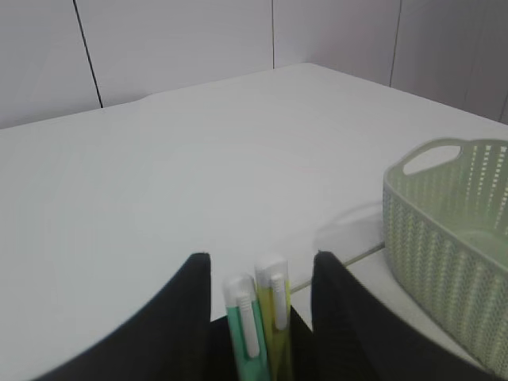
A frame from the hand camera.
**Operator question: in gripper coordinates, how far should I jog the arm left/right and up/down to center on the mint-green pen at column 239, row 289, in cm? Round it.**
Move the gripper 1 centimetre left and 4 centimetres down.

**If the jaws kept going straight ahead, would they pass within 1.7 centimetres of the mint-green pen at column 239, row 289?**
Nope.

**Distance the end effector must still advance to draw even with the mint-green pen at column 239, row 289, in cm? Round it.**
5 centimetres ahead.

